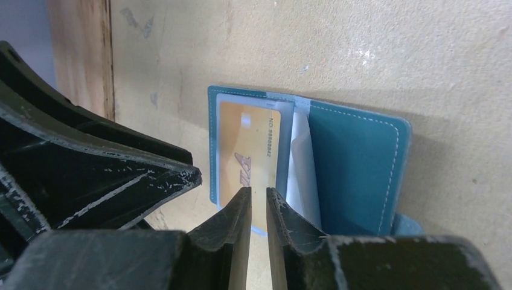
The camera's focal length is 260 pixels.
From the camera's view, to reach the gold-tan card seen at (x=249, y=123), which way must the card holder seen at (x=360, y=138) travel horizontally?
left
As seen from the wrist camera, should the wooden board seen at (x=79, y=17) be pushed left or right so that it lines up with the gripper?
right
As the frame is displayed, does the wooden board seen at (x=79, y=17) sit down or up from the card holder seen at (x=360, y=138)?
up
